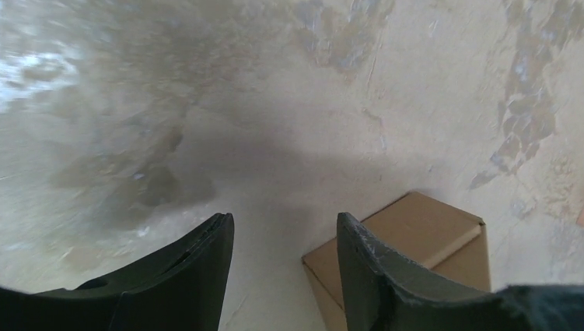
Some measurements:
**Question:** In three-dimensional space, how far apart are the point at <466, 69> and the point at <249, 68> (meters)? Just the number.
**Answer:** 0.152

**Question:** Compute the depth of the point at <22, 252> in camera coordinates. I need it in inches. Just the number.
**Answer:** 5.2

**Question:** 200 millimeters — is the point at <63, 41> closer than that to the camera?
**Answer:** yep

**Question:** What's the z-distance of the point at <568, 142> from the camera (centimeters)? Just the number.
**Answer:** 31.5

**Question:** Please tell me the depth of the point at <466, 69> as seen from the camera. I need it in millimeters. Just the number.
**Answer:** 218

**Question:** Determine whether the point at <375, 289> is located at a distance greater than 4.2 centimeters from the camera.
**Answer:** yep

